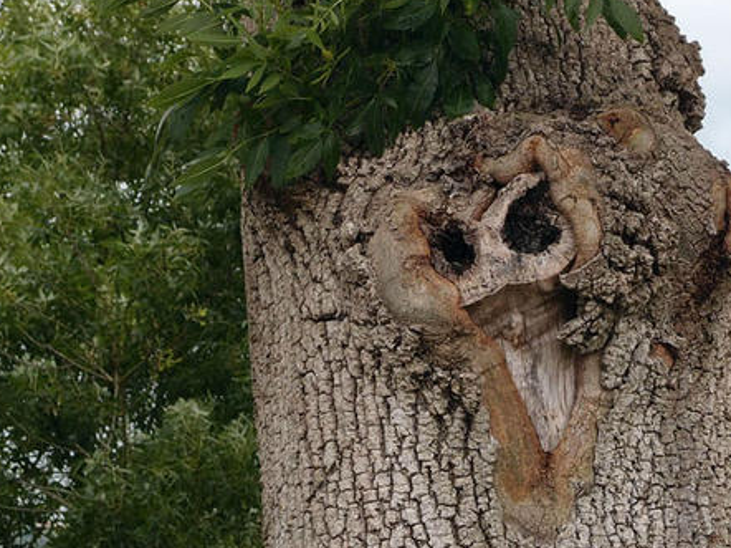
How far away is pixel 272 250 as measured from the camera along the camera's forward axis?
247cm

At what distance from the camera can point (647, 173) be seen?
2.33m

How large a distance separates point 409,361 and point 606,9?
26.0 inches

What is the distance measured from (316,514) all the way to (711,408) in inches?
26.8

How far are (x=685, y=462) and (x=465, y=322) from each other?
43 centimetres

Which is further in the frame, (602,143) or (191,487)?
(191,487)

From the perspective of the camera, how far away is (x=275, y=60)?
233 cm

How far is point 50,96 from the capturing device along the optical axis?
7.13 m

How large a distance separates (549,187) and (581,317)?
22cm

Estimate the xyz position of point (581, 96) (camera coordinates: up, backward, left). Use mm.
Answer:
(311, -2432, -379)

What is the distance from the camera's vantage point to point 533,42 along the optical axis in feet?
7.94

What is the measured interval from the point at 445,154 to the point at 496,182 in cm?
10

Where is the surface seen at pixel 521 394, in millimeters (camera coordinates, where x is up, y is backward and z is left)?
(-192, -2213, -248)

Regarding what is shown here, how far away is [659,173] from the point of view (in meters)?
2.34

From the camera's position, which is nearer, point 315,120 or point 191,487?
point 315,120

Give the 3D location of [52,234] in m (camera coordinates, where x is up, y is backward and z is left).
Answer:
(0.18, -6.35, 1.39)

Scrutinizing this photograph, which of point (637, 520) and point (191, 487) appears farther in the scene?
point (191, 487)

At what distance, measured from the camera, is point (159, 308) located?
20.9 feet

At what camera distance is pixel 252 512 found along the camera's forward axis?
20.1 feet

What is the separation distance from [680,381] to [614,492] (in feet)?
0.79

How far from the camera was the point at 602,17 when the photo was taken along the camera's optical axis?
2.41 m
